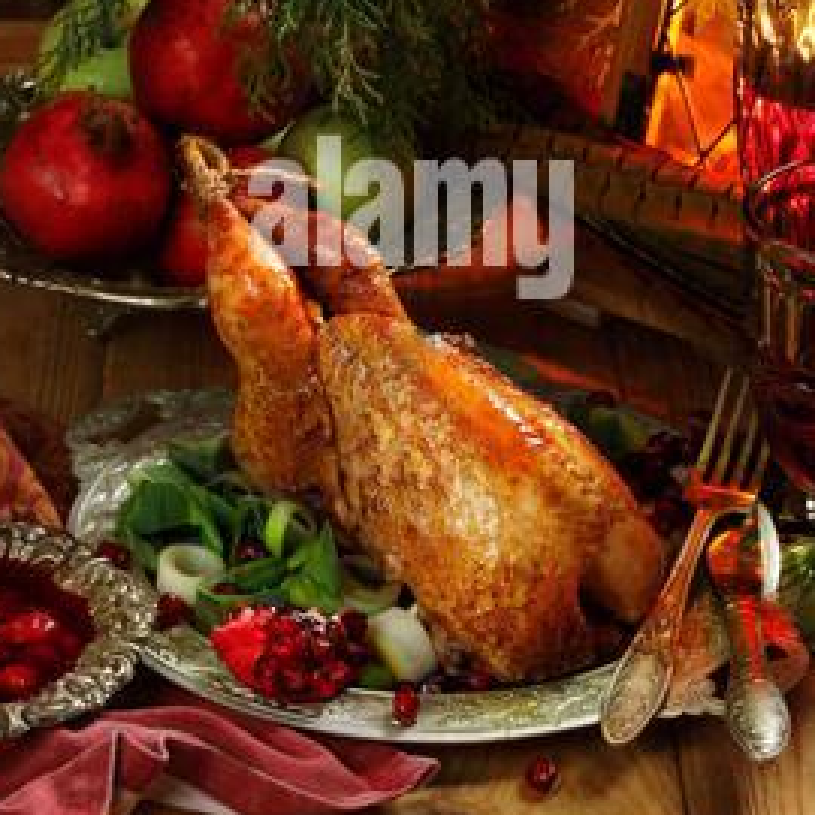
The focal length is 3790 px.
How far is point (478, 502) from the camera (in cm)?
171.3
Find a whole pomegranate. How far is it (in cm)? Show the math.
Location: (206, 64)
Edges: (149, 4), (270, 131)
Apparent size = √((270 - 149)² + (131 - 4)²) = 175 px
Actual size ≈ 9.5 cm
Distance = focal length × actual size / apparent size = 3790 × 9.5 / 175 = 205.7 cm
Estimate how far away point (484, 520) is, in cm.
171.0
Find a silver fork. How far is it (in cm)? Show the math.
Location: (668, 611)
Edges: (617, 744), (747, 381)
Apparent size = √((747 - 617)² + (744 - 381)²) = 386 px
Actual size ≈ 18.5 cm
Distance = focal length × actual size / apparent size = 3790 × 18.5 / 386 = 181.6 cm
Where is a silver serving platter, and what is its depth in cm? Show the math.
Location: (348, 713)
Edges: (83, 490), (716, 713)
Apparent size = √((716 - 83)² + (713 - 490)²) = 671 px
Actual size ≈ 30.8 cm
Distance = focal length × actual size / apparent size = 3790 × 30.8 / 671 = 174.0 cm
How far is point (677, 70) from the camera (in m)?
2.00
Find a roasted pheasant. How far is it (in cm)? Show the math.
Location: (415, 442)
Edges: (185, 140), (590, 659)
Apparent size = √((590 - 185)² + (659 - 140)²) = 658 px
Actual size ≈ 30.3 cm
Distance = focal length × actual size / apparent size = 3790 × 30.3 / 658 = 174.5 cm
